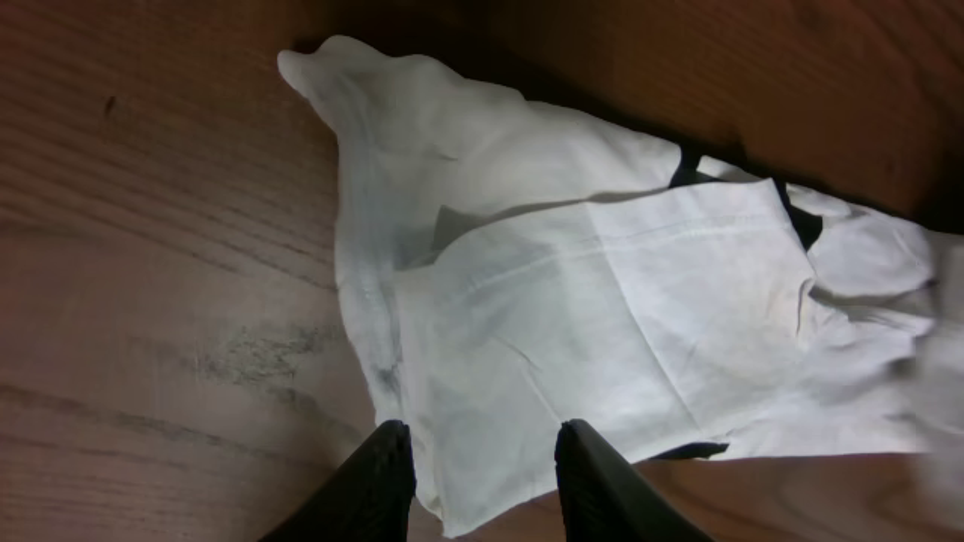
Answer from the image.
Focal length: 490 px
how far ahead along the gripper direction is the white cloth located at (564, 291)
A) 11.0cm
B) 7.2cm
A)
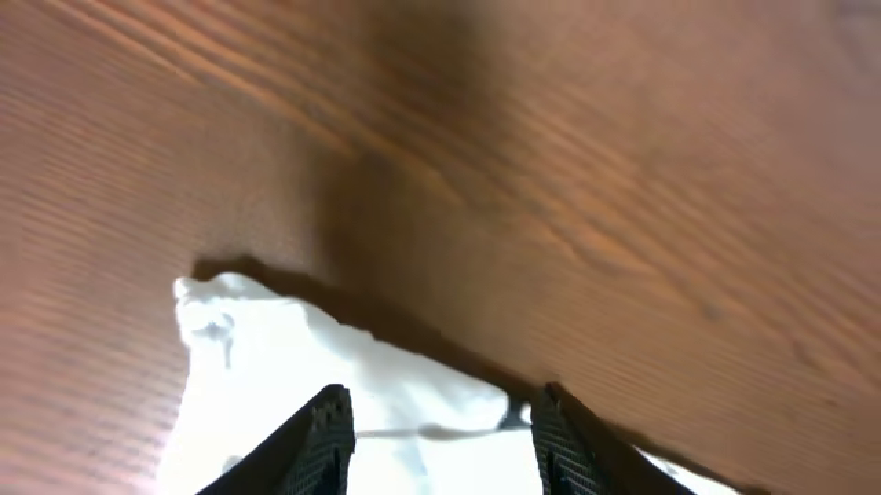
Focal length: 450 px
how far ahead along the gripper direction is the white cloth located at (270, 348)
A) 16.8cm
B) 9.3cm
B)
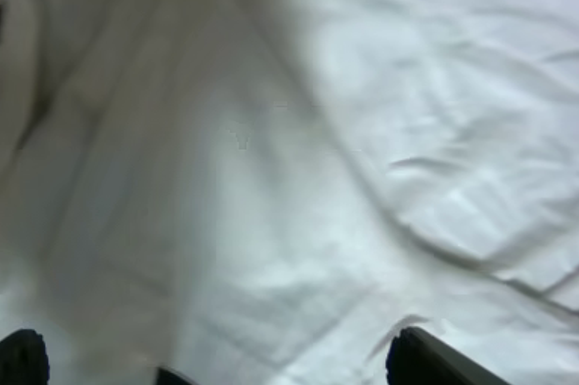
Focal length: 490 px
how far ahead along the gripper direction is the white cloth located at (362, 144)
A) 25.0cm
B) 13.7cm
B)
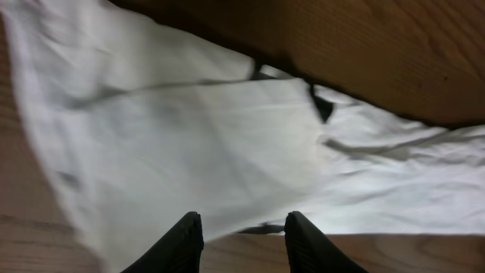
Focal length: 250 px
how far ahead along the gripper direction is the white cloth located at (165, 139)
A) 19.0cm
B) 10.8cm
B)
